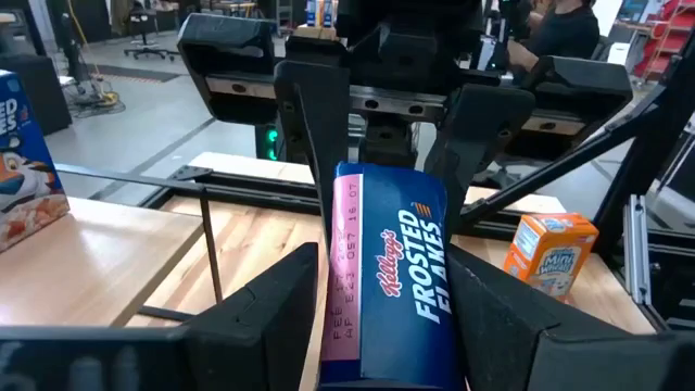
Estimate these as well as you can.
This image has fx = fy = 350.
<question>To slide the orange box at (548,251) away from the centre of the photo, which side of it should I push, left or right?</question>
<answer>left</answer>
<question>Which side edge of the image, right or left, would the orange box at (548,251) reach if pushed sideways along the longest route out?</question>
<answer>left</answer>
